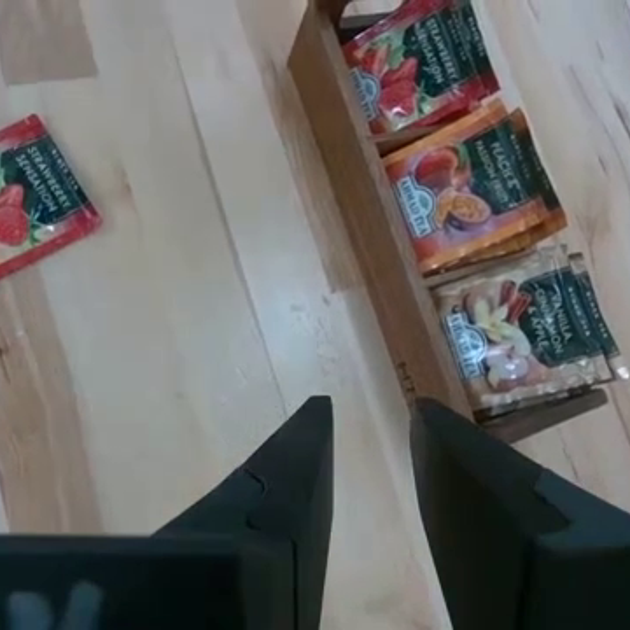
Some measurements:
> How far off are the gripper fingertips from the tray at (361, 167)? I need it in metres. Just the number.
0.204
